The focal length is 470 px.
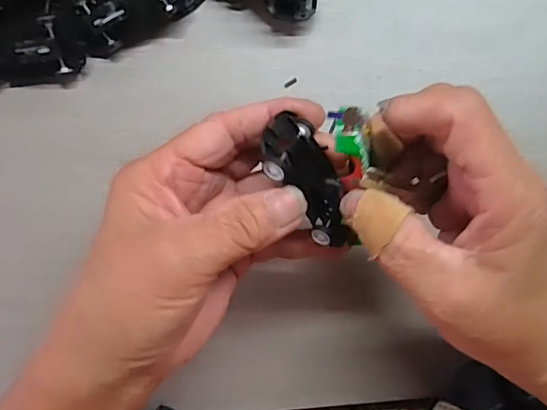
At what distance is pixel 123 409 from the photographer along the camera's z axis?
0.205 metres

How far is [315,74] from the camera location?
0.924 ft

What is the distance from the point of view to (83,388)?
0.619 feet

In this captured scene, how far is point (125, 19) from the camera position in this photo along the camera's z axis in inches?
10.47

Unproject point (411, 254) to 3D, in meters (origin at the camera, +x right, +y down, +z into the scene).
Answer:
(0.051, 0.018, 0.167)

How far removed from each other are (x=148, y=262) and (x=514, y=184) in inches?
5.11

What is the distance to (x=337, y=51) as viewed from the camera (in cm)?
28.2

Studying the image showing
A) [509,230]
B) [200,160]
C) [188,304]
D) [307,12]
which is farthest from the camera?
[307,12]

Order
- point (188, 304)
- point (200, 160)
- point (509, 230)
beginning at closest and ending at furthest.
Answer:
point (509, 230) → point (188, 304) → point (200, 160)

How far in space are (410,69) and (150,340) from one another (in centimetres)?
21.1

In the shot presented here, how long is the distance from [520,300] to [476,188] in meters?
0.045

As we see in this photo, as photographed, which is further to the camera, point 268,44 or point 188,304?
point 268,44

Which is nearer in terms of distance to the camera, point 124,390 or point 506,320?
point 506,320

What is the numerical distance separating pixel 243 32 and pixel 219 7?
0.021 metres

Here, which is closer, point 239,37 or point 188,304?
point 188,304

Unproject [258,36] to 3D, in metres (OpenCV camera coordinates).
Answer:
(-0.008, -0.101, 0.281)

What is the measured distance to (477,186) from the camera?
0.158 metres

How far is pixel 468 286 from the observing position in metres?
0.162

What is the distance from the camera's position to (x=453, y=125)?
6.14 inches

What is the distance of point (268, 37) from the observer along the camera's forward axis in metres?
0.281

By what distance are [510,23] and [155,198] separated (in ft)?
0.798

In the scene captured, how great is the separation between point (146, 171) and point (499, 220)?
0.445ft

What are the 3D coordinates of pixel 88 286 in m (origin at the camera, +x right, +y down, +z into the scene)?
(-0.065, 0.029, 0.180)
